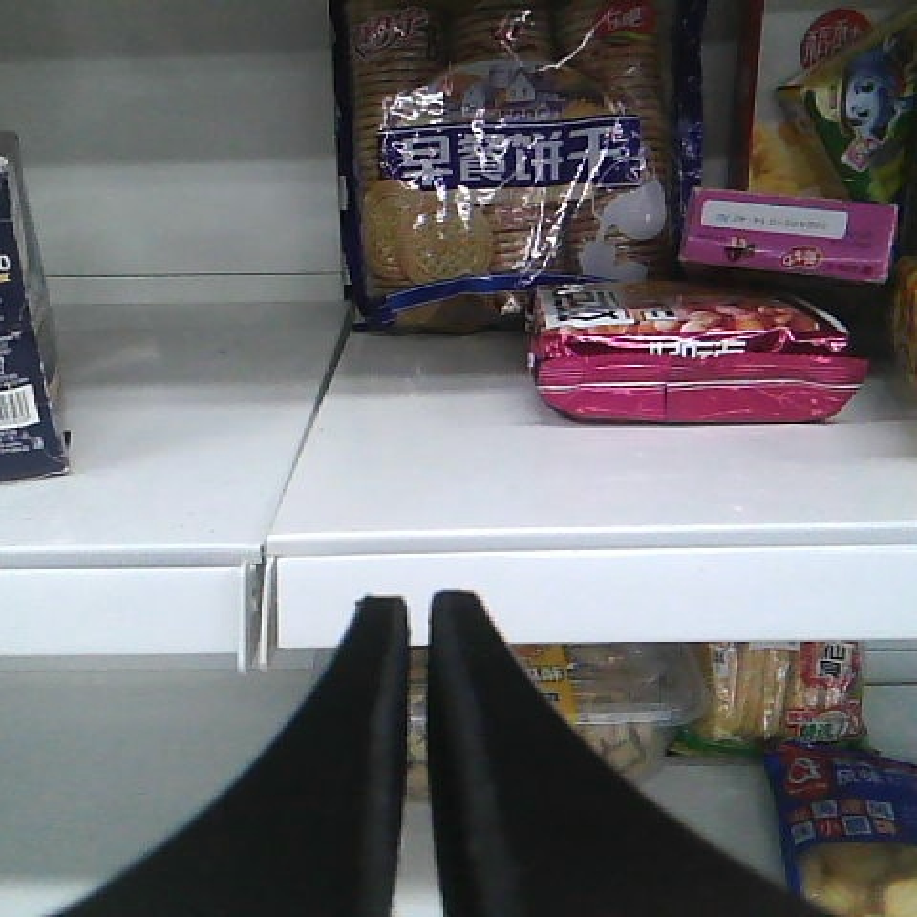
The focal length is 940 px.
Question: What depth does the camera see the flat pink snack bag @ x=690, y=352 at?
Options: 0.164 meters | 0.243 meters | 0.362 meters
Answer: 0.362 meters

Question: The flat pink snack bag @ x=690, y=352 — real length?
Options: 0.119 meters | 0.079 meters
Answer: 0.119 meters

